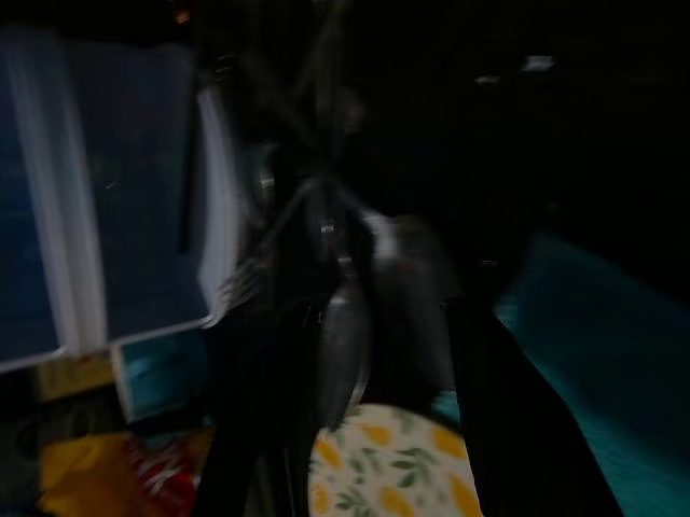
Distance between the point at x=647, y=474 and the point at x=74, y=322 please
Report lengths in mm.
Answer:
Approximately 303 millimetres
quick q: the point at x=114, y=444 under 130 millimetres from the cam?
Answer:
No
Less than 170 millimetres between the lens and the point at x=74, y=322?
Answer:
No
Work out how far the point at x=647, y=474 is from the camera's viewpoint. Report lengths in mm.
Answer:
Approximately 108 millimetres
In terms of depth, which comes first from the camera: the point at x=405, y=265 or the point at x=171, y=458?
Answer:
The point at x=405, y=265
